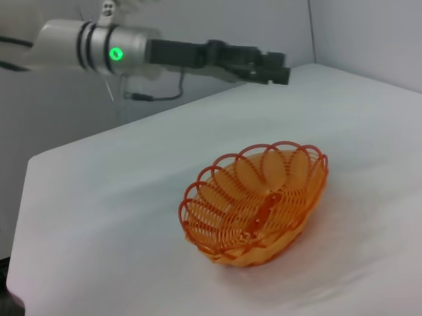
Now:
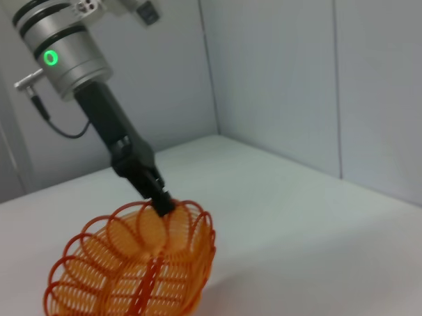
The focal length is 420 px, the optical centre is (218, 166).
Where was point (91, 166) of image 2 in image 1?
[187, 98]
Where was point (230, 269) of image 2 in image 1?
[339, 195]
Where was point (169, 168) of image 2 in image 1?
[265, 99]
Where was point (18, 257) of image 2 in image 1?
[129, 178]
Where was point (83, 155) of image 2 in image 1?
[180, 86]
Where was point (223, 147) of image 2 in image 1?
[322, 78]
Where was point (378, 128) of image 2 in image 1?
out of view
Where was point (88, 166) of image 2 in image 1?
[185, 97]
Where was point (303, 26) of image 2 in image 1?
out of view
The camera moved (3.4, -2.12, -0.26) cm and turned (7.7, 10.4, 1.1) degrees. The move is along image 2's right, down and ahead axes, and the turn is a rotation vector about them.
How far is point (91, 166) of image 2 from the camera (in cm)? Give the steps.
Same point in image 1: (187, 98)
Lens distortion: small
Corrected for the turn = (187, 98) rotated by (-7.7, -10.4, -1.1) degrees = (108, 155)
Disparity in x = 108 − 91 = 17 px
Pixels from centre = 108 − 218 = -110 px
Depth = (focal length × move right − pixels from centre × move ahead) / disparity = (420 × 3.4 − (-110) × (-0.26)) / 17 = (1428 − 28.6) / 17 = 1399.4 / 17 = 82.3 cm
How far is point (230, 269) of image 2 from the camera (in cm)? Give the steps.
Same point in image 1: (339, 195)
Lens distortion: small
Corrected for the turn = (339, 195) rotated by (-7.7, -10.4, -1.1) degrees = (262, 249)
Disparity in x = 262 − 230 = 32 px
Pixels from centre = 262 − 218 = 44 px
Depth = (focal length × move right − pixels from centre × move ahead) / disparity = (420 × 3.4 − 44 × (-0.26)) / 32 = (1428 − (-11.44)) / 32 = 1439.44 / 32 = 45.0 cm
